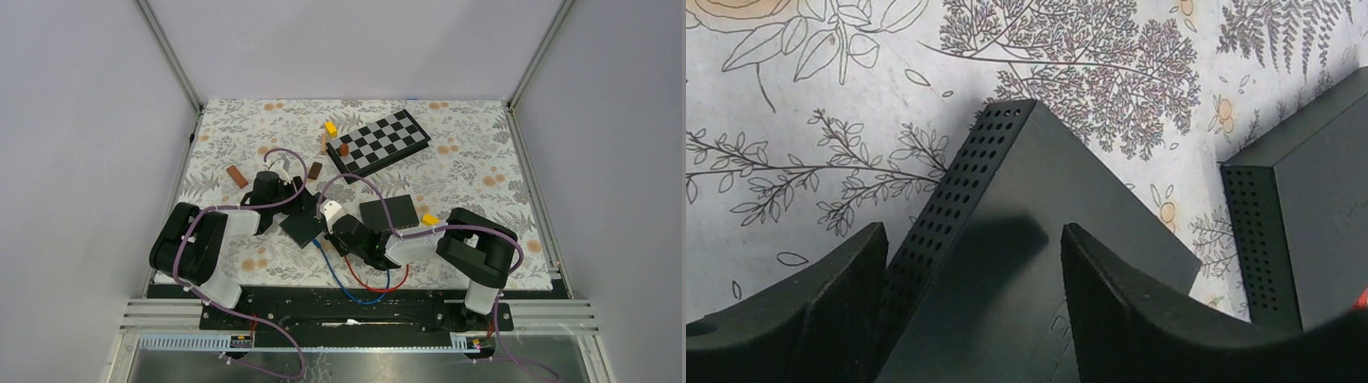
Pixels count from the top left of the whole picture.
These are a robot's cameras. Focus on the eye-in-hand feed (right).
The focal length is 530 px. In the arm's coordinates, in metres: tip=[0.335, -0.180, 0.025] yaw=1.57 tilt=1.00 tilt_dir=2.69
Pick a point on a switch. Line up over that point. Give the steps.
Switch: pixel (1001, 268)
Where the gripper would land: (974, 227)
Offset right in the picture ≈ 0.005 m
Offset up in the picture ≈ -0.011 m
Picture right, in the arm's axes = (cos(yaw), sin(yaw)) = (cos(1.57), sin(1.57)) = (0.001, 1.000)
Picture up, in the arm's axes = (-sin(yaw), cos(yaw)) = (-1.000, 0.001)
Move = offset right × picture right + offset up × picture up = 0.005 × (0.001, 1.000) + (-0.011) × (-1.000, 0.001) = (0.011, 0.005) m
Goal = tip + move = (0.335, -0.180) + (0.011, 0.005) = (0.346, -0.175) m
Distance to move = √(0.011² + 0.005²) = 0.012 m
Lined up before moving (within 0.02 m)? 0.012 < 0.02, so yes
